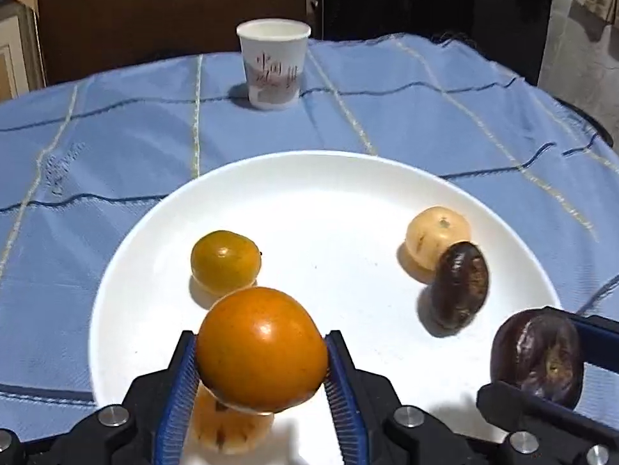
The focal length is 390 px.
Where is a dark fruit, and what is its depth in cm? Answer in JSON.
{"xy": [459, 286], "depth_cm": 18.9}
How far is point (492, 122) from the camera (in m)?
0.388
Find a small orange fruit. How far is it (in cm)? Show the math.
Pixel: (226, 261)
Edges: (192, 274), (257, 248)
Size in pixels = √((257 - 192)² + (274 - 248)²) = 70 px
True size ≈ 3.7 cm
Depth = focal length · true size / size in pixels = 390 · 3.7 / 70 = 20.6 cm
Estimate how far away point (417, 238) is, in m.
0.222
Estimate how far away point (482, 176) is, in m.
0.318
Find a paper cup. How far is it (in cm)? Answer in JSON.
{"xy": [274, 63], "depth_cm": 35.0}
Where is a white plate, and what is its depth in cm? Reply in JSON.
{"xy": [330, 188], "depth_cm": 27.3}
